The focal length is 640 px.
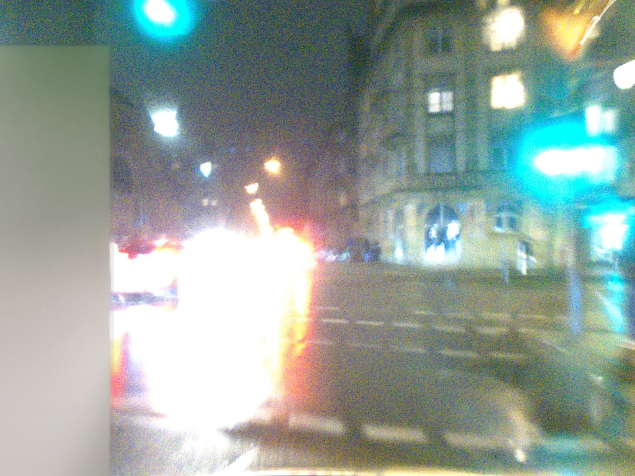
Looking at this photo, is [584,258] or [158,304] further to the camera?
[158,304]

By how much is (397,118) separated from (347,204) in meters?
23.4

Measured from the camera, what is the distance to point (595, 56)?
9.24 m

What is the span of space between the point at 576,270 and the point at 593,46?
2894 millimetres

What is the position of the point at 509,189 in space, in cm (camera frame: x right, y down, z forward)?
(1163, -283, 3901)

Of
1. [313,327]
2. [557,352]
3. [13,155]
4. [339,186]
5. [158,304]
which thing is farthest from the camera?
[339,186]

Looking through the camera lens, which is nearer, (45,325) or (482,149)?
(45,325)

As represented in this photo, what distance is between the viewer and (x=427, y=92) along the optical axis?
40922 mm

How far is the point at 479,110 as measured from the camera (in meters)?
39.7

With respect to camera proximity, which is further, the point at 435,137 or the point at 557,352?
the point at 435,137

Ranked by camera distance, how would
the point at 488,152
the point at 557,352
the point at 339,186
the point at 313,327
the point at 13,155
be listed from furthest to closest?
the point at 339,186, the point at 13,155, the point at 488,152, the point at 313,327, the point at 557,352

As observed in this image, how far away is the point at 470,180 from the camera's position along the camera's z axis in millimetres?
39472

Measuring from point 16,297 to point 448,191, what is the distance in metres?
35.0

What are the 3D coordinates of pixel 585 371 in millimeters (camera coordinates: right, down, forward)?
(3765, 1794, 9103)

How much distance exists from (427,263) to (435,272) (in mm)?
2020

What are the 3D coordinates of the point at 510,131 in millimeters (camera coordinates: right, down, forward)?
(11755, -6179, 39186)

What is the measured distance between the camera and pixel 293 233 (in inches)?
1297

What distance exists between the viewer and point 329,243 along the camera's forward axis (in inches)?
2058

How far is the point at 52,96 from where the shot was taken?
65563mm

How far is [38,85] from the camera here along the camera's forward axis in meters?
65.4

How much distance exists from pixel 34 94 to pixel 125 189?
13.1 m

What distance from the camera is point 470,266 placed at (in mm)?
39943

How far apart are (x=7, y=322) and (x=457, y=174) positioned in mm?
35178
